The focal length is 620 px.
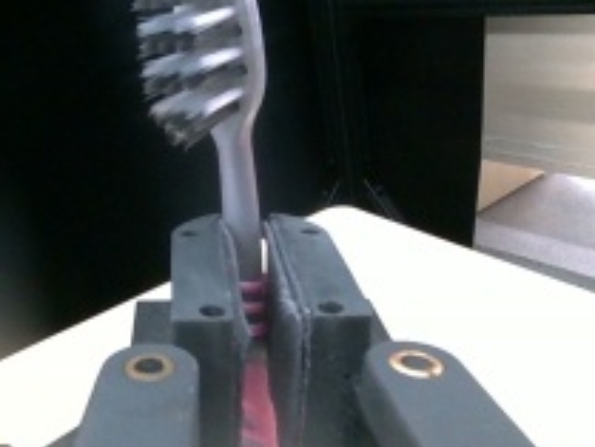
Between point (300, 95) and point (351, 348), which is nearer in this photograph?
point (351, 348)

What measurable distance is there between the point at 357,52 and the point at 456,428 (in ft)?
4.795

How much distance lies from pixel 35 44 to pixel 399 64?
29.89 inches

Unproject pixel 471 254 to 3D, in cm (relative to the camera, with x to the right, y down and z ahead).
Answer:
(14.8, 2.8, 57.3)

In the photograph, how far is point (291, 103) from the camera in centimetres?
149.6

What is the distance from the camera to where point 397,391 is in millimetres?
68

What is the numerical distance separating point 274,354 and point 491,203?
1.940 metres

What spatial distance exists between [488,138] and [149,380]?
1.757 m

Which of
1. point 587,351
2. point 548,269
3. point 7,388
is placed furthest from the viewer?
point 548,269

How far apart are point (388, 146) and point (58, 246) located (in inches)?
30.97

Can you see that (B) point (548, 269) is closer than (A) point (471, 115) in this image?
No

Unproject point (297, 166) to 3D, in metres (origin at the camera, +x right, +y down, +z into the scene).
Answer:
(-0.006, -0.141, 1.558)

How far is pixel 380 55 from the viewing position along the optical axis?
1.412 m

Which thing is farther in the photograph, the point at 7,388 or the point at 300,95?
the point at 300,95

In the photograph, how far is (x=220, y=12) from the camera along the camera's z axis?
88 mm

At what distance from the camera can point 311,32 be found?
1457 mm

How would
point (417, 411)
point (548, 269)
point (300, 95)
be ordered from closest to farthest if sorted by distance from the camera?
point (417, 411) → point (300, 95) → point (548, 269)

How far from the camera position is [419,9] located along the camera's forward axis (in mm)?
1278

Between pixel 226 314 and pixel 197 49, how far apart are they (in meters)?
0.038

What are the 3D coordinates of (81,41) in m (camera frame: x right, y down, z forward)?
(-0.430, -0.365, 1.184)

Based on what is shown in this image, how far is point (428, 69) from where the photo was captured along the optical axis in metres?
1.337

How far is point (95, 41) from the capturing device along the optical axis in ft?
3.944

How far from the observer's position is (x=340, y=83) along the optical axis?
1.462 metres
